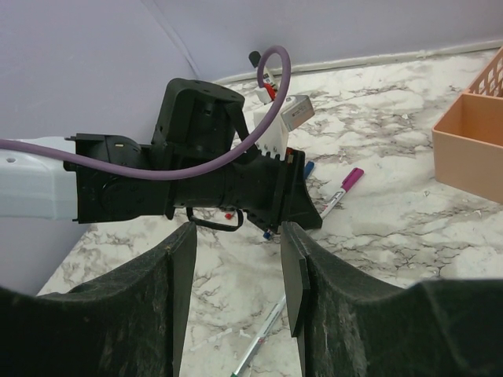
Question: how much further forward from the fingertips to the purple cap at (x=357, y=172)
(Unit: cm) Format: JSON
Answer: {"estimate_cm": 21.6}

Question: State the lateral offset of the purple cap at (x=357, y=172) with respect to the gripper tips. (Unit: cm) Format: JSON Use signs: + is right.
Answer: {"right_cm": 15.9}

